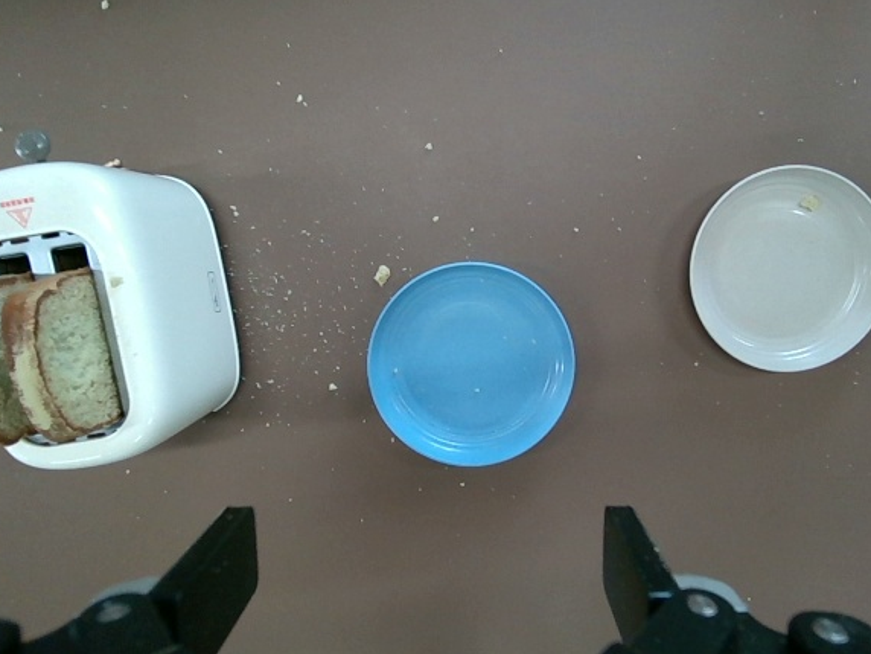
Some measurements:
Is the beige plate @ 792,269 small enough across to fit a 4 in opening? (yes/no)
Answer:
No
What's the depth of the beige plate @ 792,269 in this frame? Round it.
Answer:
22 in or so.
